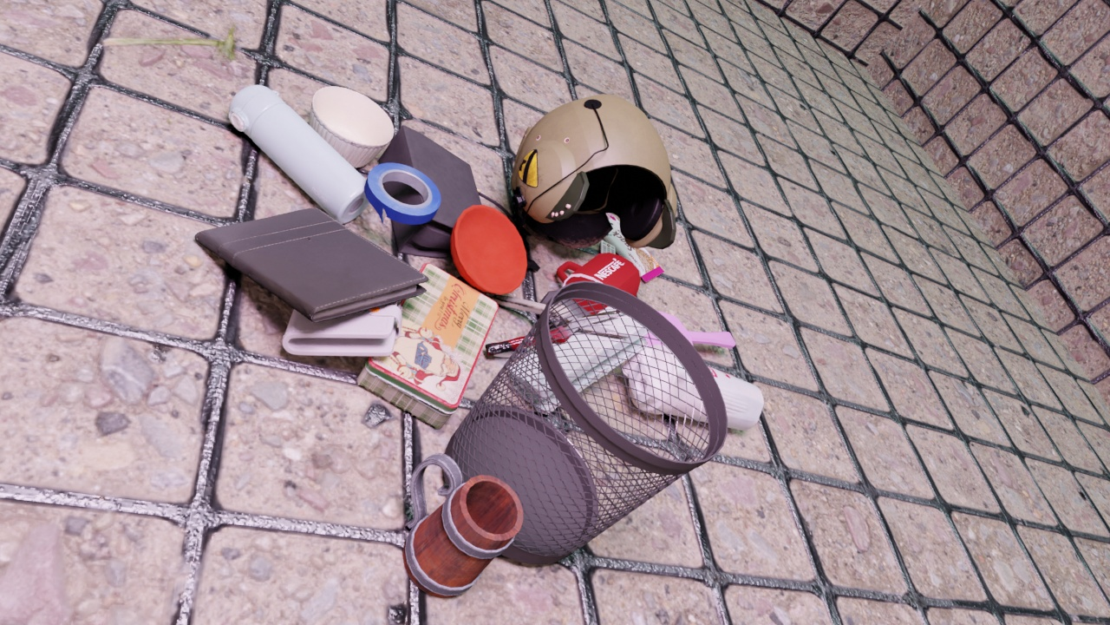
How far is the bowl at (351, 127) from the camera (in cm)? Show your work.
Edges: (317, 90), (383, 152)
True size ≈ 12.5 cm
Size in pixels = √((383 − 317)² + (152 − 90)²) = 91 px
Focal length ≈ 800 px
Distance = focal length × true size / size in pixels = 800 × 12.5 / 91 = 109.9 cm
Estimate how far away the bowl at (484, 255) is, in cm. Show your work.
Edges: (488, 205), (488, 293)
True size ≈ 11.4 cm
Size in pixels = 293 − 205 = 88 px
Distance = focal length × true size / size in pixels = 800 × 11.4 / 88 = 103.6 cm
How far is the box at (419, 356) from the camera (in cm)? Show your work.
Edges: (468, 284), (399, 407)
True size ≈ 16.7 cm
Size in pixels = √((468 − 399)² + (407 − 284)²) = 141 px
Distance = focal length × true size / size in pixels = 800 × 16.7 / 141 = 94.8 cm
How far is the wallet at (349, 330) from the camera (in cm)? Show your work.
Edges: (285, 330), (401, 330)
True size ≈ 12.8 cm
Size in pixels = 401 − 285 = 116 px
Distance = focal length × true size / size in pixels = 800 × 12.8 / 116 = 88.3 cm
